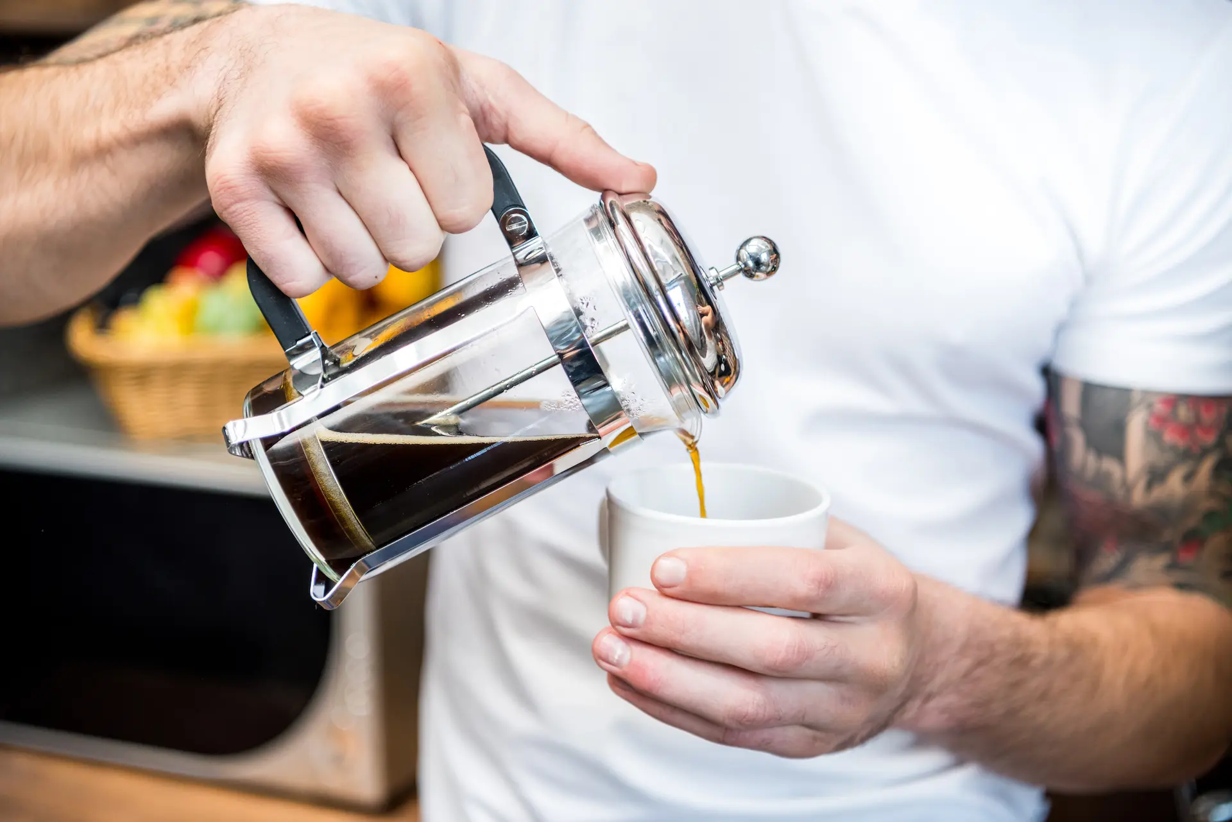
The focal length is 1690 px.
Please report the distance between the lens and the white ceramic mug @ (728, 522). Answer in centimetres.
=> Approximately 57.4 cm.
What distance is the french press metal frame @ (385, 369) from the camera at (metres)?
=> It's roughly 0.578 m from the lens.
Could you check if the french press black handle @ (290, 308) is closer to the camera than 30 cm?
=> no
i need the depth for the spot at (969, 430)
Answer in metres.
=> That's 0.769 m.
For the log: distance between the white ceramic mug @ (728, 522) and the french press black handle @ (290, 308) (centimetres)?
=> It's about 16.9 cm.
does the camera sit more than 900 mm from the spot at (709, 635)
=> no
